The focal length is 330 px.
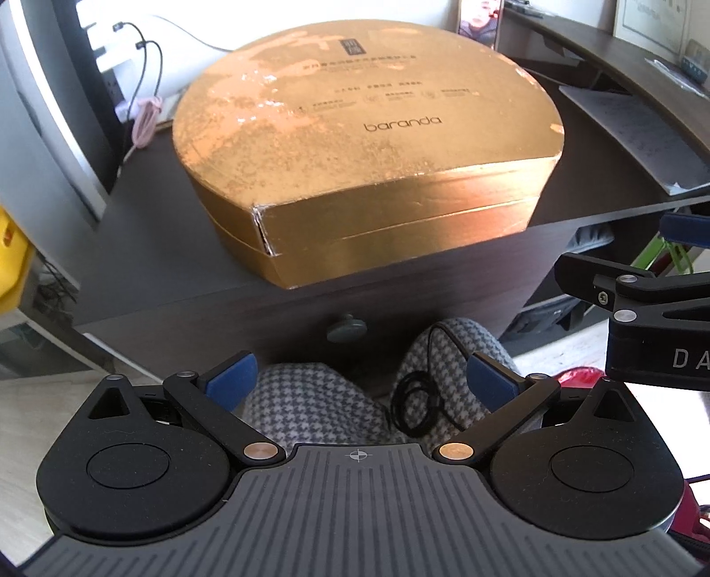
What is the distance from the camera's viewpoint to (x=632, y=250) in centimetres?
52.6

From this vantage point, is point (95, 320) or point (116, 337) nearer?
point (95, 320)

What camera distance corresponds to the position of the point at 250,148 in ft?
0.683

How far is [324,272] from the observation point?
254 millimetres

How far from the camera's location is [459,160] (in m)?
0.203

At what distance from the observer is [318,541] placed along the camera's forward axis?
0.125 ft

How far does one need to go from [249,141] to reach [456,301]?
0.946ft

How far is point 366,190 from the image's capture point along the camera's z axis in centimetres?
19.6

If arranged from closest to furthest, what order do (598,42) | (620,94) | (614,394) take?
(614,394) → (598,42) → (620,94)

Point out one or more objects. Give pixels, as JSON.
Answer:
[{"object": "black cable", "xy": [417, 400]}]

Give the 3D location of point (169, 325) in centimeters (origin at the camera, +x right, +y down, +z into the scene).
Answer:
(-18.9, 4.4, 28.2)

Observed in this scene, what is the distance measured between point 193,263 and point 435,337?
0.897ft

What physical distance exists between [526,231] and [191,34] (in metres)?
0.600

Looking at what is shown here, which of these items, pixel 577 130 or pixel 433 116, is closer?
pixel 433 116

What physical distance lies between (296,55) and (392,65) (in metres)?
0.101

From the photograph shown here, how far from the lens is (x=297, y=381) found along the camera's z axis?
14.35 inches

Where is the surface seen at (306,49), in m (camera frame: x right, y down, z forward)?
(-0.060, -0.242, 0.285)

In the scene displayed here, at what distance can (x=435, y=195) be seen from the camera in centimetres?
21.4
